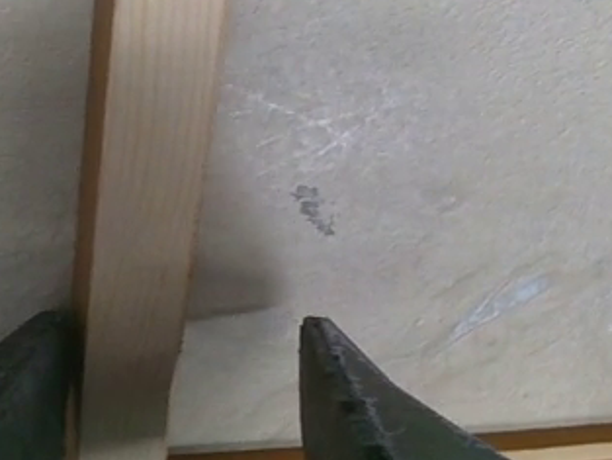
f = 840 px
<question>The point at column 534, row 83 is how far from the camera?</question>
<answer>15.7 cm</answer>
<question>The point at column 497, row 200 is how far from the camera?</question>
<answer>16.7 cm</answer>
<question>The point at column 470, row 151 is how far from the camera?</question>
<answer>15.9 cm</answer>
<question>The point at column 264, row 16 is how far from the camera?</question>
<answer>13.4 cm</answer>
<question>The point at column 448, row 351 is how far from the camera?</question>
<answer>18.1 cm</answer>
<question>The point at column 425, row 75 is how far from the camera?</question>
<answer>14.9 cm</answer>
